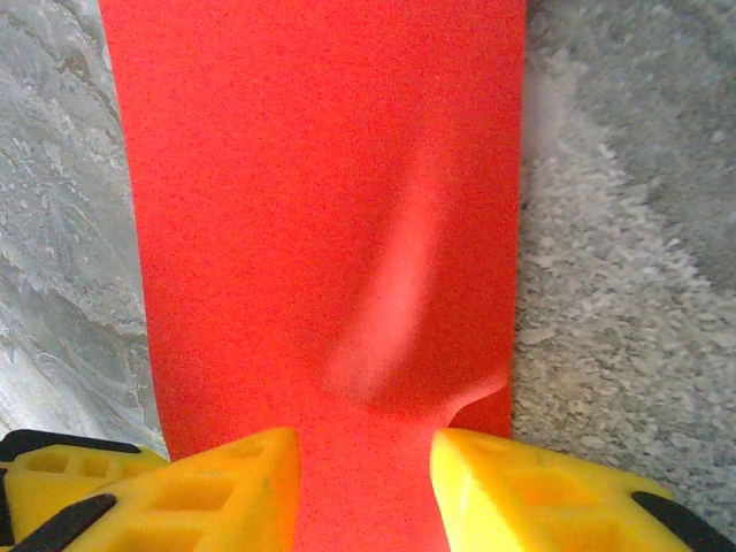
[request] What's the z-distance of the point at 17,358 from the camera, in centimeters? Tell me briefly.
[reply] The range from the camera to the point at 17,358 is 21.1 centimeters.
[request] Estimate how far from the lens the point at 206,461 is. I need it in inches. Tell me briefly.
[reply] The point at 206,461 sits 2.9 inches from the camera.
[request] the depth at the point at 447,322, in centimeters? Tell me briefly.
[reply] The depth of the point at 447,322 is 8.1 centimeters.
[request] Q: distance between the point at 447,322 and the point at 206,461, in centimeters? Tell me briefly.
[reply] From the point at 447,322 to the point at 206,461 it is 4.8 centimeters.
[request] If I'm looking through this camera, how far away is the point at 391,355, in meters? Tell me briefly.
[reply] From the viewpoint of this photo, the point at 391,355 is 0.089 meters away.
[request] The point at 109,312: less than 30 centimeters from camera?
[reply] yep
